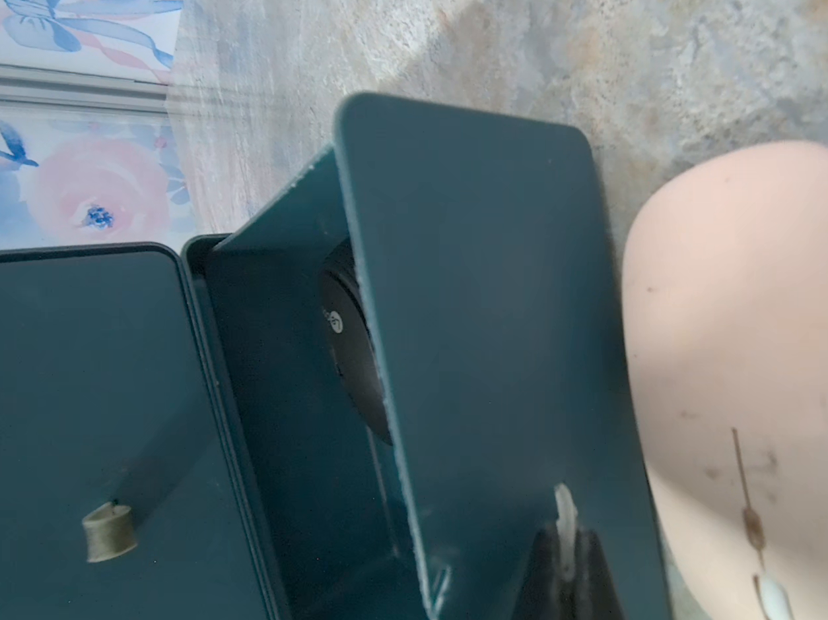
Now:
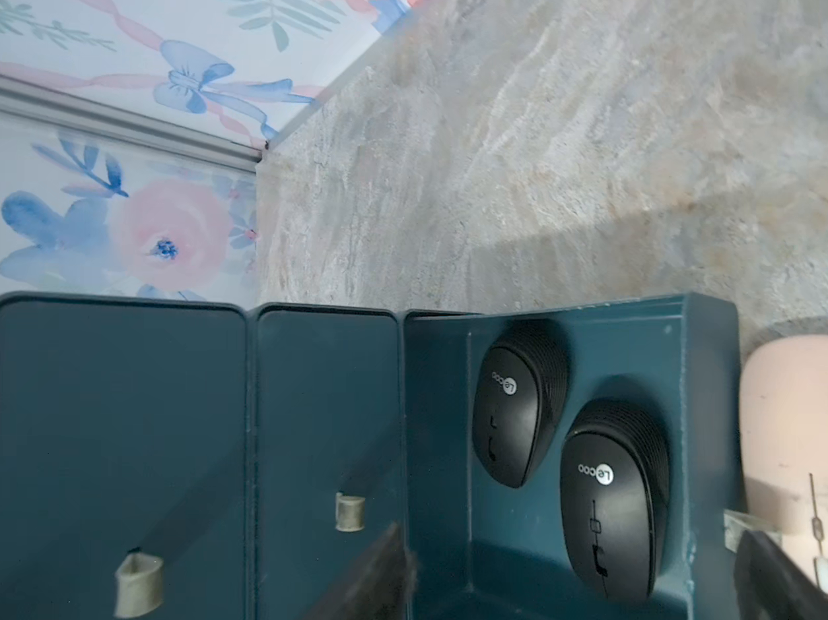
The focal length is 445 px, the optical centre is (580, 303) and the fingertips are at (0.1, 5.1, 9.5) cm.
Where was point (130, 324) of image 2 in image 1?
out of view
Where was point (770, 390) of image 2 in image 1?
[661, 275]
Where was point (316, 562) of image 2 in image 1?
[66, 609]
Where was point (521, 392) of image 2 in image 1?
[351, 330]
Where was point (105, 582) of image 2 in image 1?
out of view
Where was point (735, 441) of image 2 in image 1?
[607, 380]
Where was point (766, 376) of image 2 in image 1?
[656, 249]
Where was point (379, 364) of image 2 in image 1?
[151, 319]
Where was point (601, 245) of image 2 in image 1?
[442, 85]
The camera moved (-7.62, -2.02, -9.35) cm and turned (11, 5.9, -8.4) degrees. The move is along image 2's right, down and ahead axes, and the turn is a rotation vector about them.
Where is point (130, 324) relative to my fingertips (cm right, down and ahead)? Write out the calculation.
Same point in image 1: out of view, so can't triangulate
Depth by eye ≈ 17.0 cm
Right of the camera = (x − centre x) × depth ÷ focal length = (130 − 580) × 17.0 ÷ 445 = -17.2 cm
Down from the camera = (y − centre y) × depth ÷ focal length = (324 − 303) × 17.0 ÷ 445 = 0.8 cm
Offset = (right, down, depth) − fingertips = (-17.2, 0.8, 17.0) − (0.1, 5.1, 9.5) = (-17.3, -4.3, 7.5) cm
Between the fingers? no
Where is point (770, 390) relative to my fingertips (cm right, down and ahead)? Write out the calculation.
Same point in image 1: (661, 275)
Lens distortion: small
Without the rotation = (661, 275) rotated by (-11, -5.9, 8.4) degrees = (612, 369)
Parallax in x = 612 − 770 = -158 px
Pixels from centre = 612 − 580 = 32 px
Depth = (focal length × move right − pixels from centre × move ahead) ÷ parallax = (445 × (-7.62) − 32 × (-9.35)) ÷ (-158) = (-3390.9 − (-299.2)) ÷ (-158) = -3091.7 ÷ (-158) = 19.6 cm
Right of the camera ≈ 8.4 cm
Down from the camera ≈ 3.6 cm
Offset = (right, down, depth) − fingertips = (8.4, 3.6, 19.6) − (0.1, 5.1, 9.5) = (8.3, -1.5, 10.1) cm
Between the fingers? no
